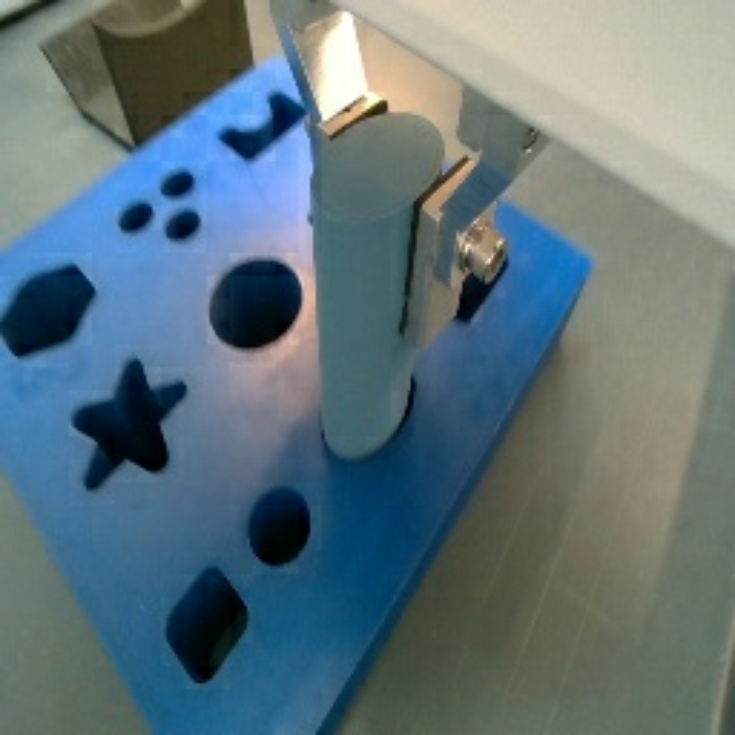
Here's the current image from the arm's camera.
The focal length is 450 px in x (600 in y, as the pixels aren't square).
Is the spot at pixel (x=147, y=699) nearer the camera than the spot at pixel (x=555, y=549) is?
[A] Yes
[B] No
A

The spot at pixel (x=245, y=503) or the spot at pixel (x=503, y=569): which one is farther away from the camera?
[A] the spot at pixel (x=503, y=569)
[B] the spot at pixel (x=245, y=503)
A

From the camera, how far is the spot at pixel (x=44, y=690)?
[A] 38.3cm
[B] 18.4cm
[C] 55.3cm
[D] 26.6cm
B

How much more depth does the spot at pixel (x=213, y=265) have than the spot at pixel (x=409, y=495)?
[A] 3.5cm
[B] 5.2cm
B

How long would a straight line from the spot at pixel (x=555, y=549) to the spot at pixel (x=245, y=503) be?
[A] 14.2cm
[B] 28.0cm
A

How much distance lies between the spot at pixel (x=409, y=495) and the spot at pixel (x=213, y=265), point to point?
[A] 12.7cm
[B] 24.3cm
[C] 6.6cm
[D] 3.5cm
A

